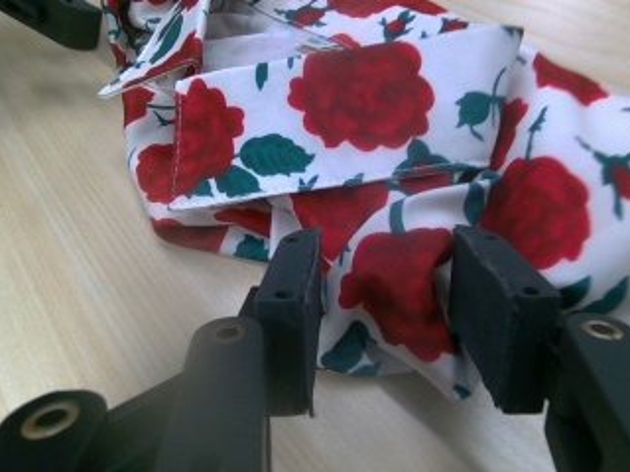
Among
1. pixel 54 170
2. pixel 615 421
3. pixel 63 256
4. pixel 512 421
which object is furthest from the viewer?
pixel 54 170

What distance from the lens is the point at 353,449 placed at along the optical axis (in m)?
0.106

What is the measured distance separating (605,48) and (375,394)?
181 mm

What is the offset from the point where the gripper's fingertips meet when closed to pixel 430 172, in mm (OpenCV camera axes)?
(13, -24, 4)

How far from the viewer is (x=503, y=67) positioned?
11.0cm

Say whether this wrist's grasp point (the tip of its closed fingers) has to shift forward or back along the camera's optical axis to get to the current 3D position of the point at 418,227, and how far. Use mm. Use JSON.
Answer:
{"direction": "back", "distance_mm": 20}

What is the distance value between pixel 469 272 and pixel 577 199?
0.039 m

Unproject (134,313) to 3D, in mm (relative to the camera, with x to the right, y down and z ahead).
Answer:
(-55, 24, 136)

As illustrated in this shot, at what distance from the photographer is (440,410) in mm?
108

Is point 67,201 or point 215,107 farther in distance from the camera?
point 67,201

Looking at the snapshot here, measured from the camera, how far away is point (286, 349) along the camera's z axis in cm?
7.4

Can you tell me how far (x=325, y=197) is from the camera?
12.2 centimetres

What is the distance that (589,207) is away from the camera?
0.094 m

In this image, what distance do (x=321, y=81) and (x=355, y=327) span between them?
0.071m

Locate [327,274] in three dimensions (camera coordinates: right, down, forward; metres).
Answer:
(0.003, 0.009, 0.097)

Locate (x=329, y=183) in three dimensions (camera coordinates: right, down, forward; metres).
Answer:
(0.004, -0.015, 0.121)

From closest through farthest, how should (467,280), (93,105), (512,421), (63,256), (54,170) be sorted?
(467,280), (512,421), (63,256), (54,170), (93,105)

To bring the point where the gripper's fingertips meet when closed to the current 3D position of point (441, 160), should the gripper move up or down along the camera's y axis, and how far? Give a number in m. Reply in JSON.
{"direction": "up", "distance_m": 0.027}

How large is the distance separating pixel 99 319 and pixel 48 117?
11.1cm

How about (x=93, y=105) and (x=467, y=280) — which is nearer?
(x=467, y=280)

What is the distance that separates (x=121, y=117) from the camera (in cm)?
19.2

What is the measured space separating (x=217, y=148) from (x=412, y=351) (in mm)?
84

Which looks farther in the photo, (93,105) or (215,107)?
(93,105)

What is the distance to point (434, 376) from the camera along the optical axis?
3.35 inches

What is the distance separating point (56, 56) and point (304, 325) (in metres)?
0.225

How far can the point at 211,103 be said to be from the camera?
0.433 feet

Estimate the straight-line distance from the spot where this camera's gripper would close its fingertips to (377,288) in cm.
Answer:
1.7
